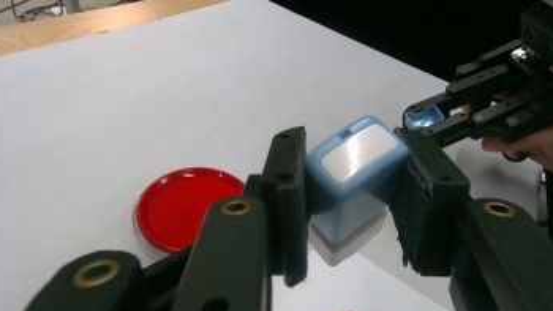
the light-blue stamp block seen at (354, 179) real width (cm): 3.2
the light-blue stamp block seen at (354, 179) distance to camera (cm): 8.8
